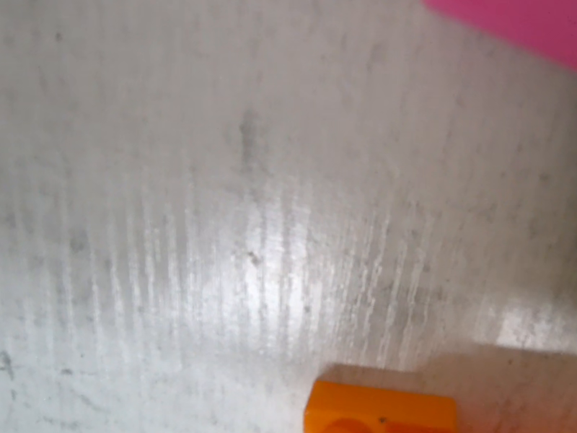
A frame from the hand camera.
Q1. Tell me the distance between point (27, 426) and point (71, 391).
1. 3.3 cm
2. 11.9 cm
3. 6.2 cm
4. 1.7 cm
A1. 4

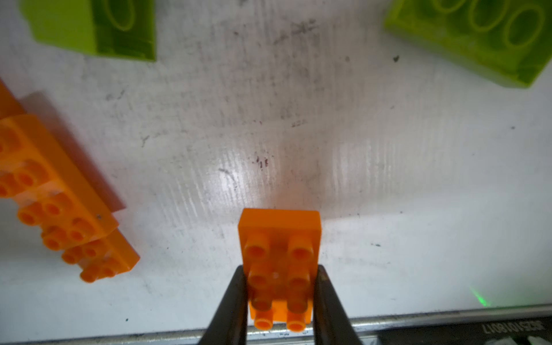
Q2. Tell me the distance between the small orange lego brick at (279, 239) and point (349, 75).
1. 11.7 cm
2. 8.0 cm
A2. 2

